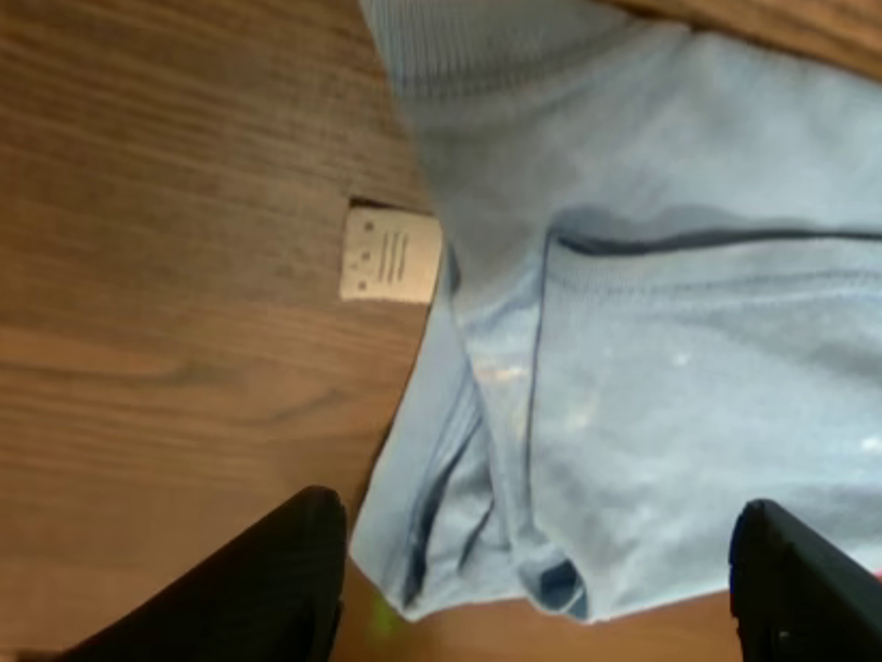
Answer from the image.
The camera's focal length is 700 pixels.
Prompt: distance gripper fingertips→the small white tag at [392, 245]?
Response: 89 millimetres.

